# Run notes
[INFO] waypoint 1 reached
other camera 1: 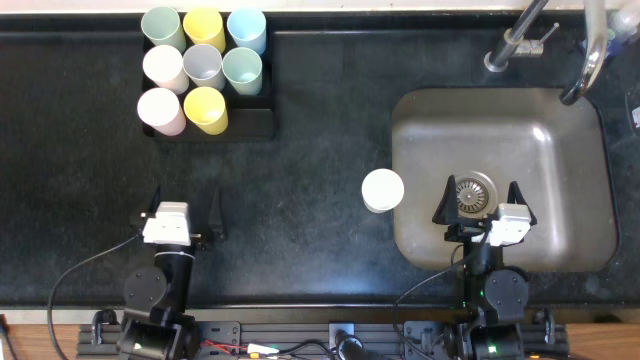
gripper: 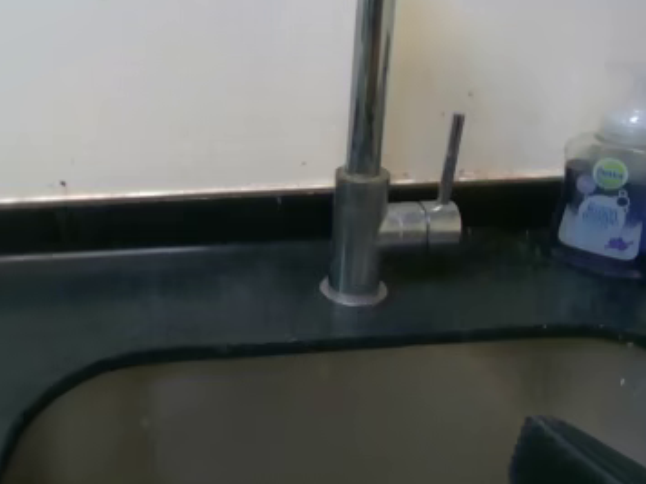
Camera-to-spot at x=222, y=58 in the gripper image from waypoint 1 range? ~44.8 cm
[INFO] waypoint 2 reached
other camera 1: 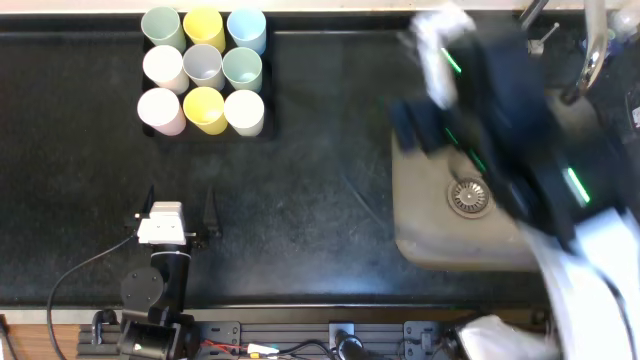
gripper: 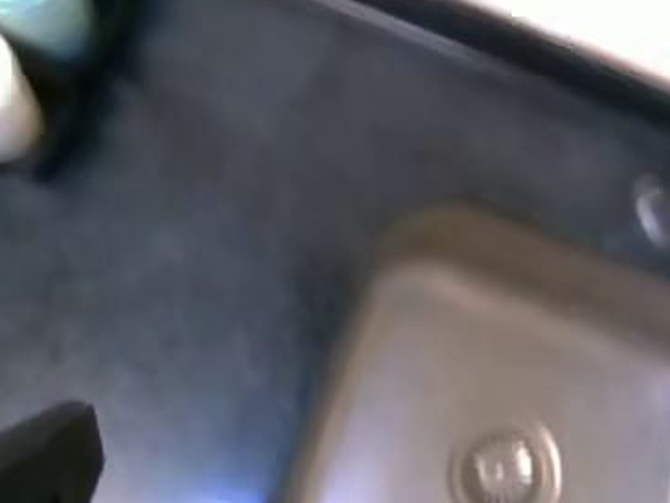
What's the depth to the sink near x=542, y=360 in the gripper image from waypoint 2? ~45.2 cm
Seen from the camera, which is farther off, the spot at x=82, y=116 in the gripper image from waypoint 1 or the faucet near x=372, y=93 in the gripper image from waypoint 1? The spot at x=82, y=116 in the gripper image from waypoint 1
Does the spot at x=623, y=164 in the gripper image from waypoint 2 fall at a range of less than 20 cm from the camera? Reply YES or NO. NO
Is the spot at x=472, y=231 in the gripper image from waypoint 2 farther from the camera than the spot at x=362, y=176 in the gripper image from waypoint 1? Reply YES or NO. YES
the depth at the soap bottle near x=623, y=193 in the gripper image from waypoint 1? ~47.0 cm
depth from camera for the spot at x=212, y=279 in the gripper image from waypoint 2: ~45.5 cm
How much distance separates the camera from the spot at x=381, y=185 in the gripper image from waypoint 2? ~47.5 cm
